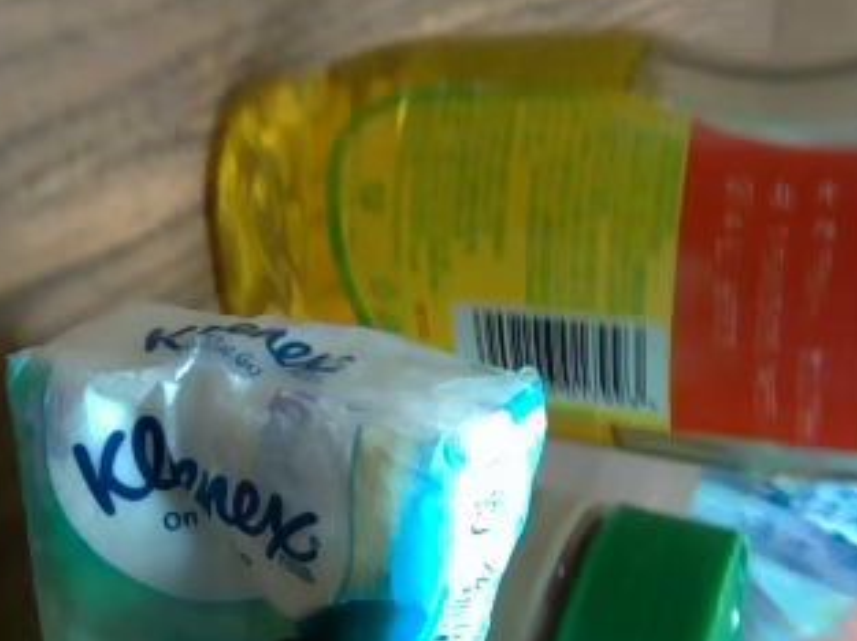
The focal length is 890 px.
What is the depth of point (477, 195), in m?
0.127
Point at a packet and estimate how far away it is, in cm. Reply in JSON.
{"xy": [280, 464], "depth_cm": 8.2}
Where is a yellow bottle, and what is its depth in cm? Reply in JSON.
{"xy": [852, 269], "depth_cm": 10.5}
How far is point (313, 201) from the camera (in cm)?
14.0
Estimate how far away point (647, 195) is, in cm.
11.5
